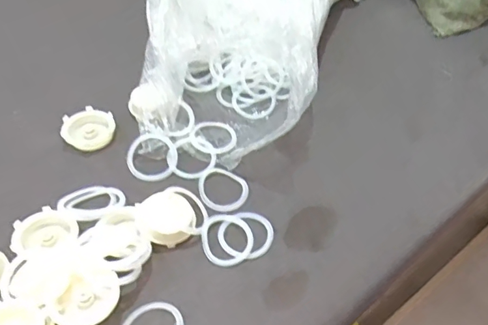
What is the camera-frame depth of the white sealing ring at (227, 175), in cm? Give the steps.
Opposite edges: (198, 190), (249, 190)
True size parallel to the image plane ≈ 5.8 cm
Size in pixels = 249 - 198 = 51 px
Focal length ≈ 460 px
Distance = focal length * true size / size in pixels = 460 * 5.8 / 51 = 52.3 cm
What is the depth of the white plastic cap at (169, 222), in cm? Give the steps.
Opposite edges: (152, 195), (182, 243)
True size parallel to the image plane ≈ 5.9 cm
Size in pixels = sqrt((182 - 152)^2 + (243 - 195)^2) = 57 px
Distance = focal length * true size / size in pixels = 460 * 5.9 / 57 = 47.6 cm
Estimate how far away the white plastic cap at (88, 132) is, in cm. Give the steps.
Opposite edges: (60, 129), (115, 129)
True size parallel to the image plane ≈ 6.7 cm
Size in pixels = 115 - 60 = 55 px
Distance = focal length * true size / size in pixels = 460 * 6.7 / 55 = 56.0 cm
